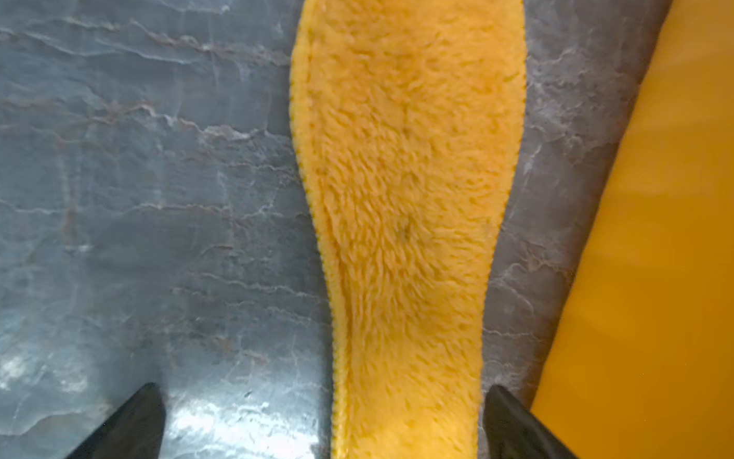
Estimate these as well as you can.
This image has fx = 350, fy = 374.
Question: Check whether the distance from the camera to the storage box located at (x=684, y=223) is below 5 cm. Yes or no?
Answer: no

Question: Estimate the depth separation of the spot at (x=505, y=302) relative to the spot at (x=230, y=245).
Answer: about 4.2 cm

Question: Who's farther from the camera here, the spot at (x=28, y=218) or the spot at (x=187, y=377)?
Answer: the spot at (x=187, y=377)

